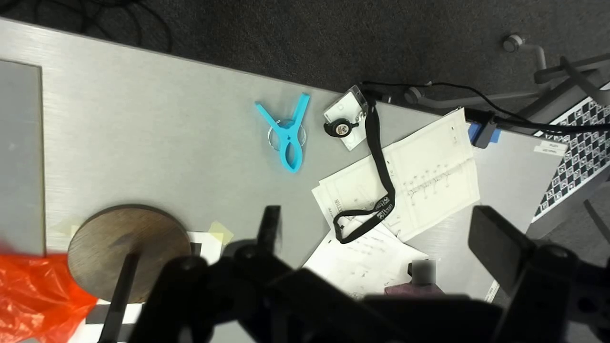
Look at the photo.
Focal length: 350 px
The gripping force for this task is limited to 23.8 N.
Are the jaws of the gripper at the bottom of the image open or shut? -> The jaws of the gripper are open.
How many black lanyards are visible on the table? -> One
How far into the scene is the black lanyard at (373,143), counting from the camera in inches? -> 22.2 inches
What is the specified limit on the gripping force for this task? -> 23.8 N
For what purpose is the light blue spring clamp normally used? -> Gripping or holding items together
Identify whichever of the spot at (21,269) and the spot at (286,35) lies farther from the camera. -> The spot at (286,35)
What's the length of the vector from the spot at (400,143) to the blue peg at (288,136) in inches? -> 7.9 inches
